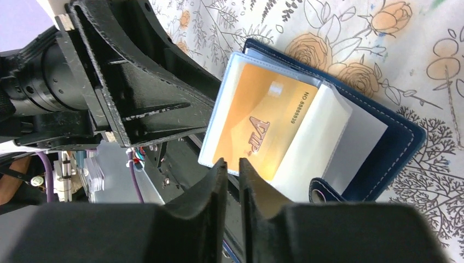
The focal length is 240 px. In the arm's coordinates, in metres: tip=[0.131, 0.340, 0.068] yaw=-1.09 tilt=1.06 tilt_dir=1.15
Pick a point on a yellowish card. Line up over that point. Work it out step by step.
Yellowish card: pixel (273, 97)
Spot straight below the gripper: (267, 155)
Gap right in the picture: about 0.010 m
Gap up in the picture: about 0.041 m
Picture right, in the arm's axes = (cos(yaw), sin(yaw)) = (cos(-1.09), sin(-1.09)) = (0.462, -0.887)
Picture up, in the arm's axes = (-sin(yaw), cos(yaw)) = (0.887, 0.462)
Move = gap right * picture right + gap up * picture up = 0.010 * (0.462, -0.887) + 0.041 * (0.887, 0.462) = (0.041, 0.010) m
New position = tip + move = (0.131, 0.340) + (0.041, 0.010) = (0.172, 0.350) m
Length of the move = sqrt(0.041^2 + 0.010^2) = 0.042 m
Already lined up (within 0.02 m)? 0.042 >= 0.02, so no
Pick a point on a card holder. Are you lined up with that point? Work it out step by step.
Card holder: pixel (400, 142)
Spot straight below the gripper: (267, 155)
Gap right in the picture: about 0.075 m
Gap up in the picture: about 0.015 m
Picture right, in the arm's axes = (cos(yaw), sin(yaw)) = (cos(-1.09), sin(-1.09)) = (0.462, -0.887)
Picture up, in the arm's axes = (-sin(yaw), cos(yaw)) = (0.887, 0.462)
Move = gap right * picture right + gap up * picture up = 0.075 * (0.462, -0.887) + 0.015 * (0.887, 0.462) = (0.048, -0.060) m
New position = tip + move = (0.131, 0.340) + (0.048, -0.060) = (0.179, 0.280) m
Length of the move = sqrt(0.048^2 + (-0.060)^2) = 0.077 m
Lined up (within 0.02 m)? 0.077 >= 0.02, so no
